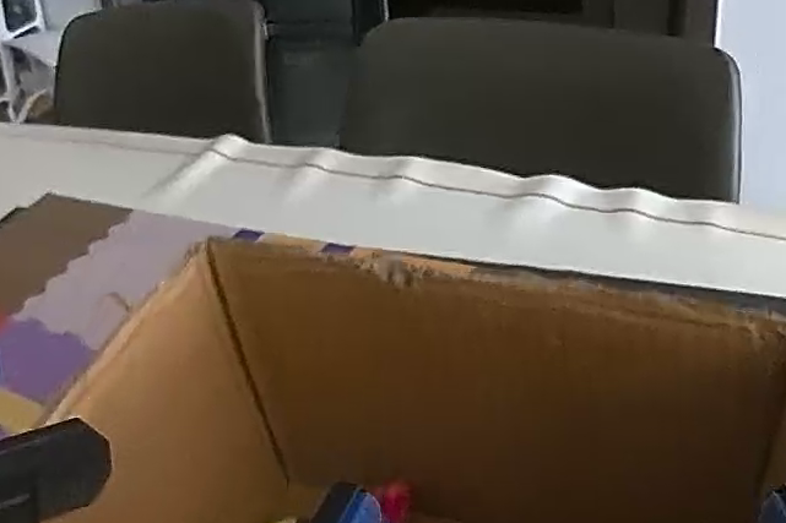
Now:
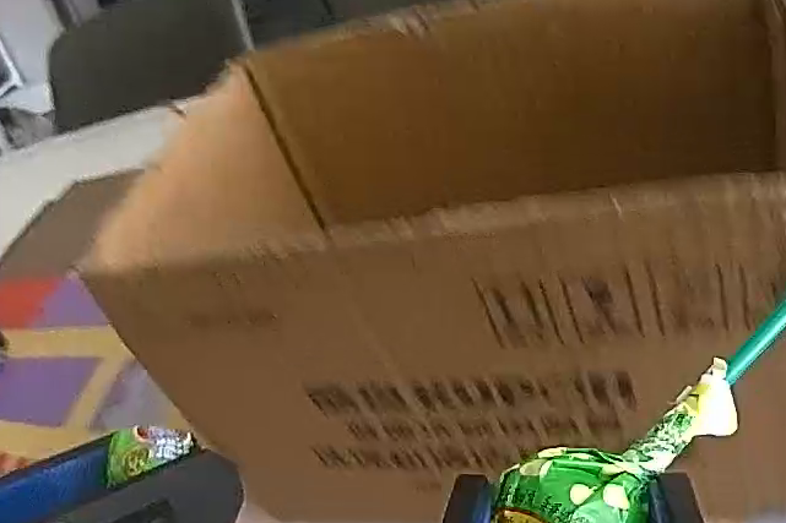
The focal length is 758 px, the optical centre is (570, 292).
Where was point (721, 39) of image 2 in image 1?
[736, 388]
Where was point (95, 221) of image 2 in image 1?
[53, 261]
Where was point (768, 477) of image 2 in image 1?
out of view
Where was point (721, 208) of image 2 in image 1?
out of view
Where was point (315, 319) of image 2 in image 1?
out of view
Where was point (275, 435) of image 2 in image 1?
out of view
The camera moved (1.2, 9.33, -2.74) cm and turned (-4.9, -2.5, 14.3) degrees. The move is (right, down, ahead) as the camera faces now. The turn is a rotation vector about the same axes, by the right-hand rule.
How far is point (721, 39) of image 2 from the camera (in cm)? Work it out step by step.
Same point in image 1: (736, 388)
Lens distortion: too large to triangulate
Estimated depth ~ 27.8 cm
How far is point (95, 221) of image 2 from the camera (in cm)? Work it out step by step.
Same point in image 1: (53, 261)
Lens distortion: too large to triangulate
Estimated depth ~ 58.7 cm
